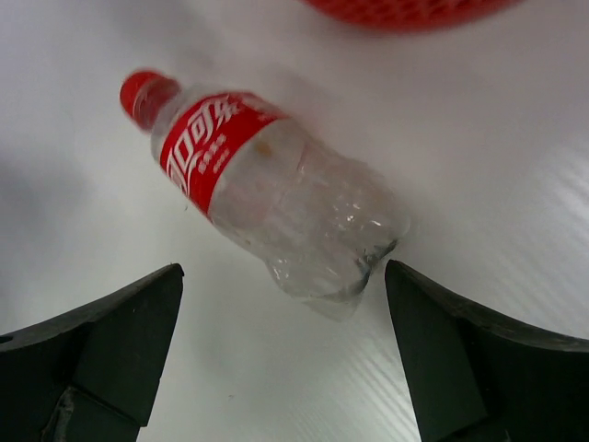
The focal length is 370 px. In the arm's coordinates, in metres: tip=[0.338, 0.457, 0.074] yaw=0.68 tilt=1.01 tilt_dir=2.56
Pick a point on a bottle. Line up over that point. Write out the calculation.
Bottle: pixel (306, 207)
Spot straight below the gripper: (283, 270)
Offset right in the image ≈ 0.013 m
Offset up in the image ≈ 0.024 m
Image right, in the arm's axes = (cos(yaw), sin(yaw)) = (cos(0.68), sin(0.68)) = (0.778, 0.629)
Image up, in the arm's axes = (-sin(yaw), cos(yaw)) = (-0.629, 0.778)
Move = offset right × image right + offset up × image up = 0.013 × (0.778, 0.629) + 0.024 × (-0.629, 0.778) = (-0.005, 0.027) m
Goal = tip + move = (0.338, 0.457) + (-0.005, 0.027) = (0.333, 0.484) m
Distance to move = √((-0.005)² + 0.027²) = 0.027 m
Lined up before moving (within 0.02 m)? 0.027 ≥ 0.02, so no
